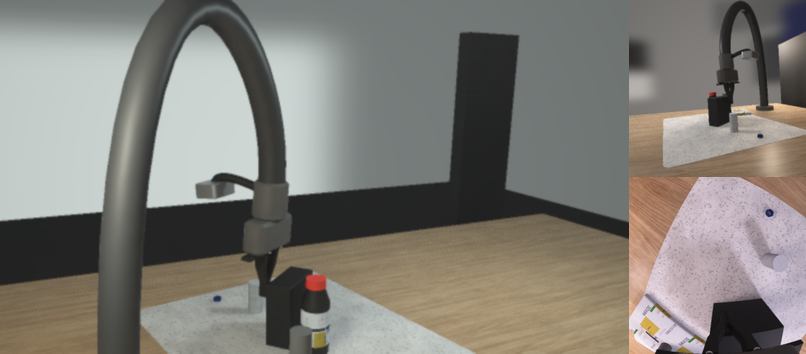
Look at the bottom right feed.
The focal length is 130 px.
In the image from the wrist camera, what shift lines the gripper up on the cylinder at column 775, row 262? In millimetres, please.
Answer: 67 right, 64 up
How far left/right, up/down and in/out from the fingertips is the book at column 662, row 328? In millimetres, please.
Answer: 123 left, 80 down, 59 forward
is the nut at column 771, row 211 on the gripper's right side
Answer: Yes
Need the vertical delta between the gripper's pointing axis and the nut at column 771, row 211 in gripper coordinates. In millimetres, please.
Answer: 145 up
